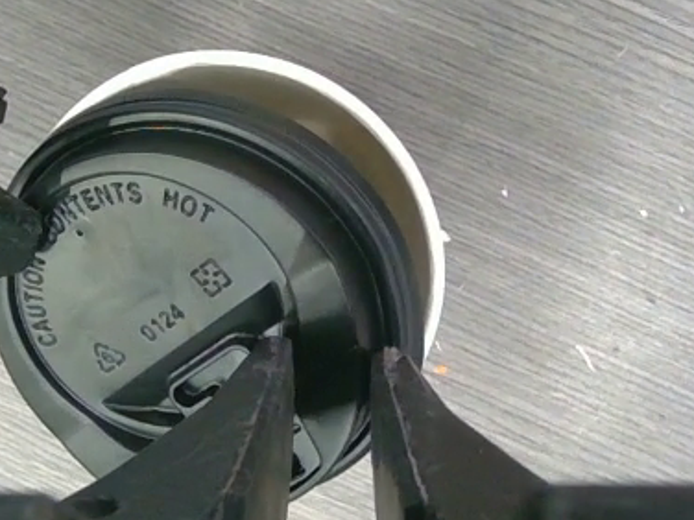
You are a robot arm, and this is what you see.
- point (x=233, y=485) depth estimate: 82 millimetres
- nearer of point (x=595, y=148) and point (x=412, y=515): point (x=412, y=515)
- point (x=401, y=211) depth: 156 millimetres
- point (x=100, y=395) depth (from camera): 161 millimetres
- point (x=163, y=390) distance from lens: 157 millimetres
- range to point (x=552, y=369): 269 millimetres
